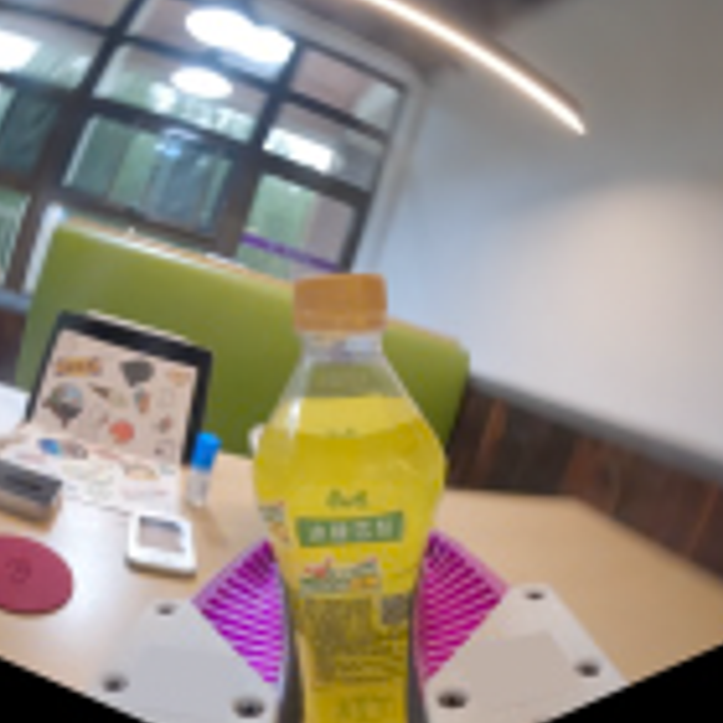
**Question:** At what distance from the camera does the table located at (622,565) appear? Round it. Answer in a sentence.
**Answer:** I'd estimate 62 cm.

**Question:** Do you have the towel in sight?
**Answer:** No.

